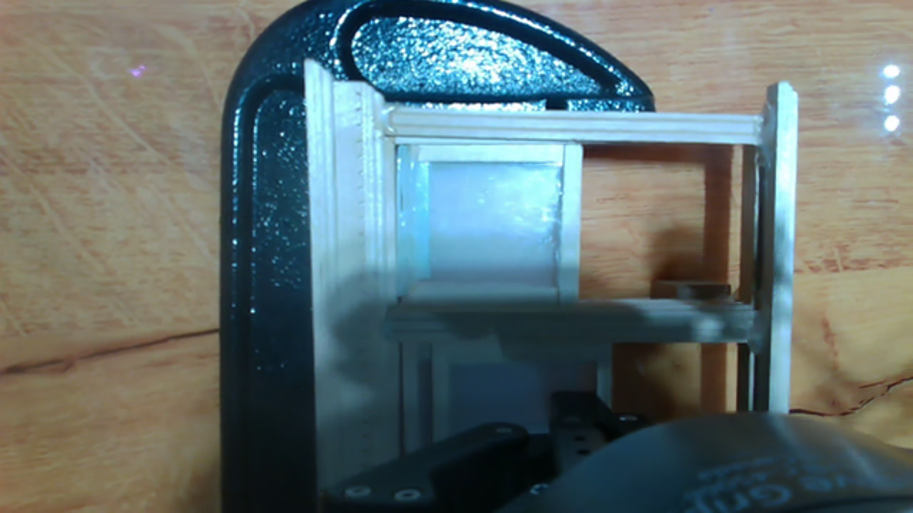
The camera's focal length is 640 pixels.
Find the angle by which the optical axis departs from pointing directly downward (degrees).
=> Approx. 6 degrees
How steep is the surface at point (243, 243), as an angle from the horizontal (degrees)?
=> Approx. 1 degree
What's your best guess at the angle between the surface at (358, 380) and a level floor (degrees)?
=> Approx. 21 degrees
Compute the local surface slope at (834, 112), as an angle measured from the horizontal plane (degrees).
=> Approx. 0 degrees
